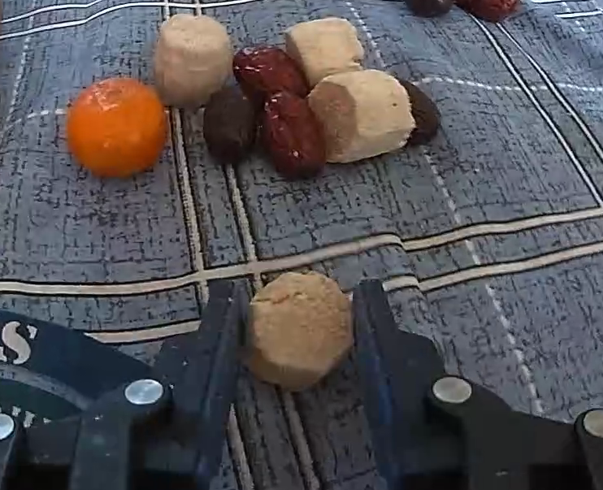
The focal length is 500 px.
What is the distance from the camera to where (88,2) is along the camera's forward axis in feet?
0.667

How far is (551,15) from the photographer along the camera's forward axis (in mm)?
220

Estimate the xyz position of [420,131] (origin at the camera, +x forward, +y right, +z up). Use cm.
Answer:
(16.8, 4.2, 3.9)

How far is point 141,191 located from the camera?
152mm

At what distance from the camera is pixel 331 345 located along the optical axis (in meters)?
0.116

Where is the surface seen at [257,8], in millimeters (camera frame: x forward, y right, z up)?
(209, -20, 107)

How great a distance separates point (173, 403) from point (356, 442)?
55 mm

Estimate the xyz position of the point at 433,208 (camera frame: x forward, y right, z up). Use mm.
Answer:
(159, 43, 11)

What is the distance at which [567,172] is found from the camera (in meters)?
0.175

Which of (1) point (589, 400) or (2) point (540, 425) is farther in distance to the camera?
(1) point (589, 400)

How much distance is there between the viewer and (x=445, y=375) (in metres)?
0.086

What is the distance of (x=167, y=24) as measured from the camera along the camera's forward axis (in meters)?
0.154

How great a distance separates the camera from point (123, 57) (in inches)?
7.03

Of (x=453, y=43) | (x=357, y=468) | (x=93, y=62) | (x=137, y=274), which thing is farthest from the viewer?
(x=453, y=43)

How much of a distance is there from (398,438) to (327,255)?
0.077 metres

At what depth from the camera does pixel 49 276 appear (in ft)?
0.423

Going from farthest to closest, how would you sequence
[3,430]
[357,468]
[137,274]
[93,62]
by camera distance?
[93,62] → [137,274] → [357,468] → [3,430]

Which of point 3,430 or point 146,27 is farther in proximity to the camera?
point 146,27

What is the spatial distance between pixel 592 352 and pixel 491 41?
0.510 feet

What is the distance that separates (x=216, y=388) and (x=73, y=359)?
55mm

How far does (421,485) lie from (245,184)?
0.110m

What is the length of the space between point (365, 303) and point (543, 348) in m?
0.067

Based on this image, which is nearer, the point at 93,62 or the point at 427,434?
the point at 427,434
